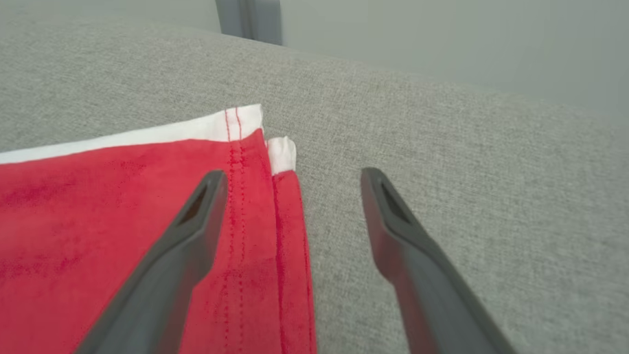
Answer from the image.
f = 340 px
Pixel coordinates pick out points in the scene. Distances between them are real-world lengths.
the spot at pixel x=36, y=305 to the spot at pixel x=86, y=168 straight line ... 6.1cm
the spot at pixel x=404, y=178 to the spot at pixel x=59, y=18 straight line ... 27.8cm
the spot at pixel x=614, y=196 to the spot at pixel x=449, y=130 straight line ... 8.2cm
